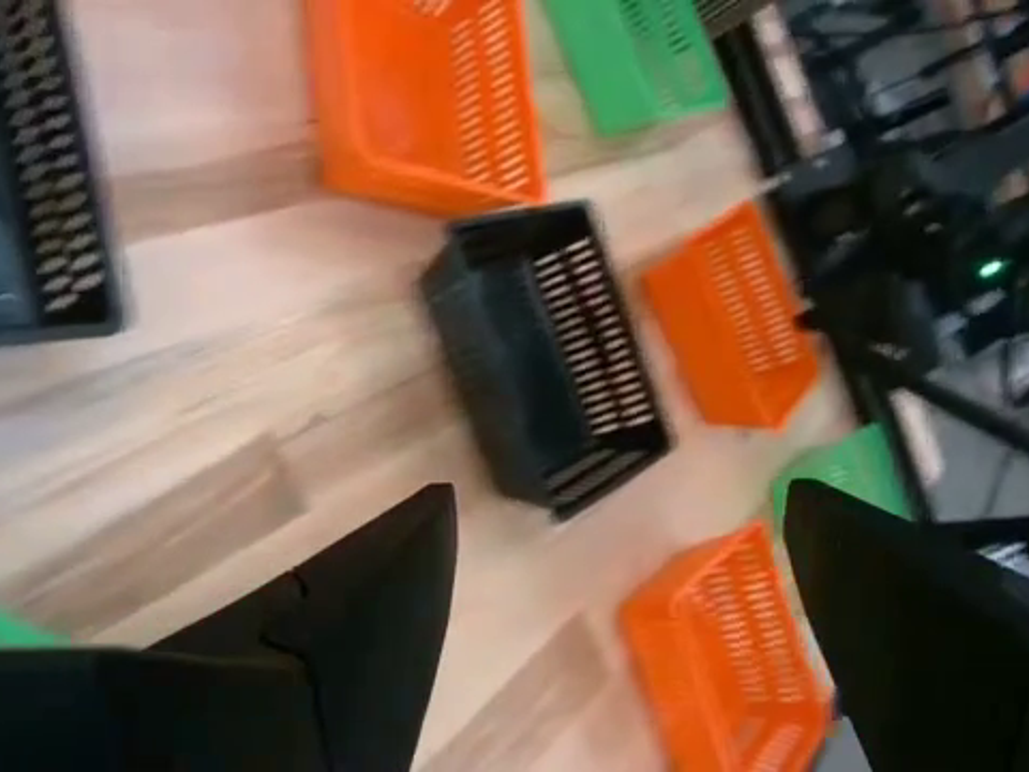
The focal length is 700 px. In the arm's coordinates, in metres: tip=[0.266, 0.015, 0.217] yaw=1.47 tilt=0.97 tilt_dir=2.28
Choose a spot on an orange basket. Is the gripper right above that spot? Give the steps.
Orange basket: pixel (419, 61)
Going straight down, the gripper lands at: (162, 562)
Gap right in the image ≈ 0.092 m
Gap up in the image ≈ 0.290 m
Image right, in the arm's axes = (cos(yaw), sin(yaw)) = (cos(1.47), sin(1.47)) = (0.101, 0.995)
Image up, in the arm's axes = (-sin(yaw), cos(yaw)) = (-0.995, 0.101)
Move = gap right × image right + gap up × image up = 0.092 × (0.101, 0.995) + 0.290 × (-0.995, 0.101) = (-0.279, 0.121) m
New position = tip + move = (0.266, 0.015) + (-0.279, 0.121) = (-0.013, 0.136) m
Length of the move = √((-0.279)² + 0.121²) = 0.304 m
Lined up (within 0.02 m)? 0.304 ≥ 0.02, so no
